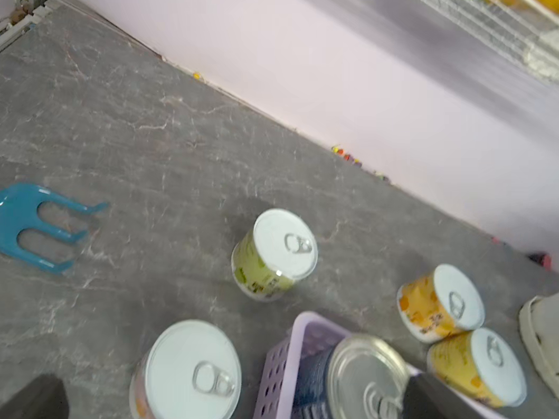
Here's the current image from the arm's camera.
Question: side-to-side offset of the blue garden fork from fingertips
No need to be exact. Reply in plain English.
Answer: The left-right offset of the blue garden fork with respect to the end effector is 21 centimeters left.

Question: Given the gripper's current pointing direction, how far ahead of the fingertips is the blue garden fork? No need to be exact. Reply in plain English.
Answer: The axial distance from the jaws to the blue garden fork is 23 centimeters.

